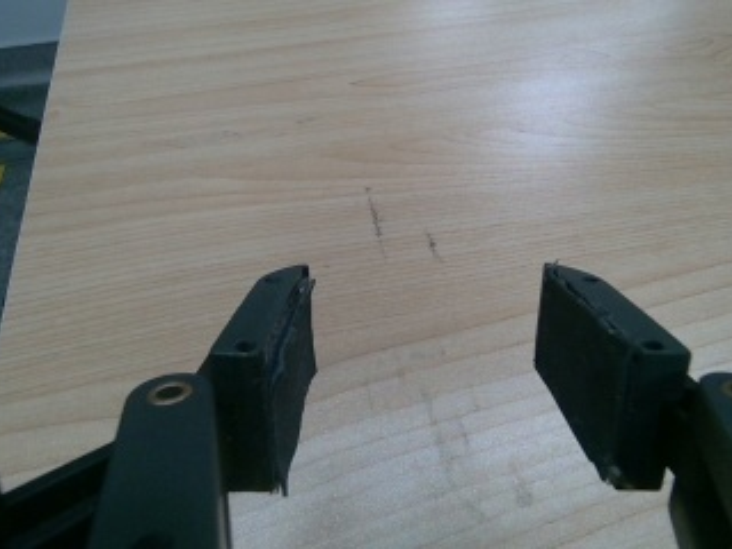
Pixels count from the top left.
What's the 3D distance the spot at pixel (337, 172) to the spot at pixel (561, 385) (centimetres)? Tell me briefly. 16.4 cm
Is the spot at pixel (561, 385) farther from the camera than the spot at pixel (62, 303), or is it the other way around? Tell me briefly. The spot at pixel (62, 303) is further.
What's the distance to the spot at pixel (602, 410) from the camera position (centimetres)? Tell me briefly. The depth is 7.8 cm.
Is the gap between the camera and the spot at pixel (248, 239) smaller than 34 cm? yes
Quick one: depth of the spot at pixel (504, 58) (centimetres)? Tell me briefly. Roughly 29.0 cm from the viewpoint.
